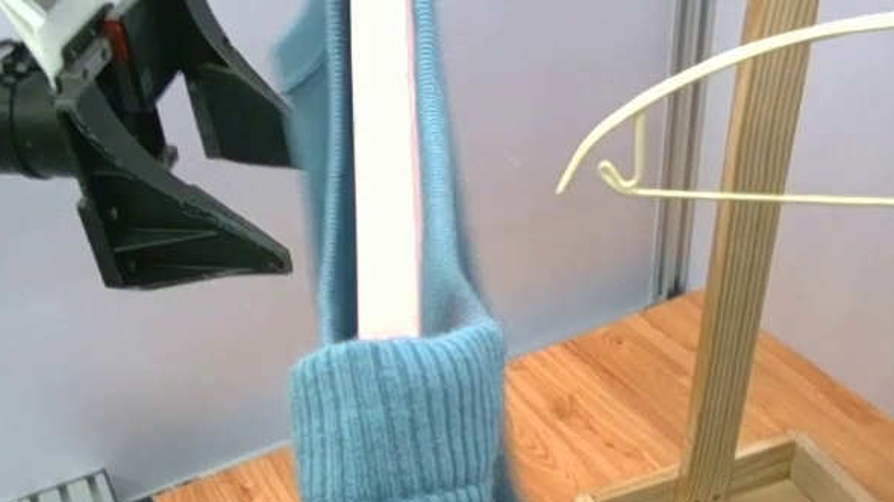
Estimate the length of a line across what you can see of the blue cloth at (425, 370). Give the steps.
Real span ≈ 2.3 cm
Endpoints: (291, 383), (504, 363)
Span in pixels = √((504 - 291)² + (383 - 363)²) = 214 px
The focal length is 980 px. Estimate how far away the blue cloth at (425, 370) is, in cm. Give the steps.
Depth = focal length · real span / span in pixels = 980 · 2.3 / 214 = 10.5 cm
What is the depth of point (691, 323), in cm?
115.1
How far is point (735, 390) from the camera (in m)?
0.814
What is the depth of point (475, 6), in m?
0.951
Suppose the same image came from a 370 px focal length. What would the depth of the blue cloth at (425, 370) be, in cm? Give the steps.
Depth = focal length · real span / span in pixels = 370 · 2.3 / 214 = 4.0 cm
